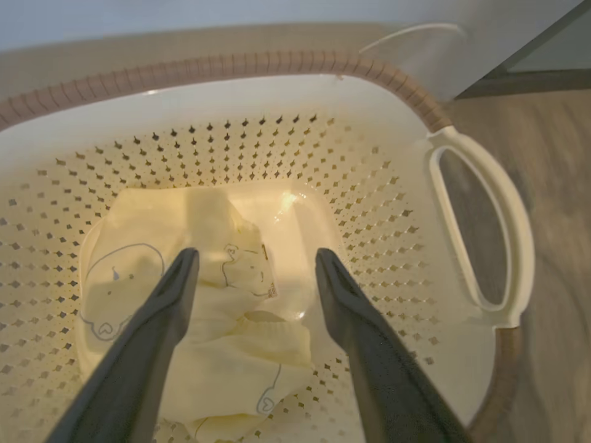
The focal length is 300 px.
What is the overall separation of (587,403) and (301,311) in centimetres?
41.2

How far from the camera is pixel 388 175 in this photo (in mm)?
212

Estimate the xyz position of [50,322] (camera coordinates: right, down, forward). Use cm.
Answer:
(-17.7, 7.4, 19.9)

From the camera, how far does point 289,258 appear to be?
229 mm

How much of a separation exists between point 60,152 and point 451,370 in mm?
281

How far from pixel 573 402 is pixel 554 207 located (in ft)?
0.79

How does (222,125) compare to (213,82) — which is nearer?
(213,82)

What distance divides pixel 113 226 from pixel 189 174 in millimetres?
76

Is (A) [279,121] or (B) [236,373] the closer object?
(B) [236,373]

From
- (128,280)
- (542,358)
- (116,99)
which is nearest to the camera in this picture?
(116,99)

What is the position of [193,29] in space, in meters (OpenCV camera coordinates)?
(-0.061, -0.117, 0.174)

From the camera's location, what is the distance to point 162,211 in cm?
24.1

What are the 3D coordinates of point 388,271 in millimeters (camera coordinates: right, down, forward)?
(64, 35, 221)

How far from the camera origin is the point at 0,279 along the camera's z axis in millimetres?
171

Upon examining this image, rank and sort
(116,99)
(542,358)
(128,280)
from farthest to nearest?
(542,358) → (128,280) → (116,99)

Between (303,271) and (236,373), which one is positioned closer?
(236,373)

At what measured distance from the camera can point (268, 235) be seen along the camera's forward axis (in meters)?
0.24

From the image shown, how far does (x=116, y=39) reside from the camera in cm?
16.7

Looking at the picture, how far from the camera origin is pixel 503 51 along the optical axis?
26.7cm

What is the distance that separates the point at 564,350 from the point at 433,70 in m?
0.37

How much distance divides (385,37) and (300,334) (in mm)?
221

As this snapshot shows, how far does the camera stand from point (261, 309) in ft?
0.76

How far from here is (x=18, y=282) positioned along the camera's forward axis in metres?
0.18
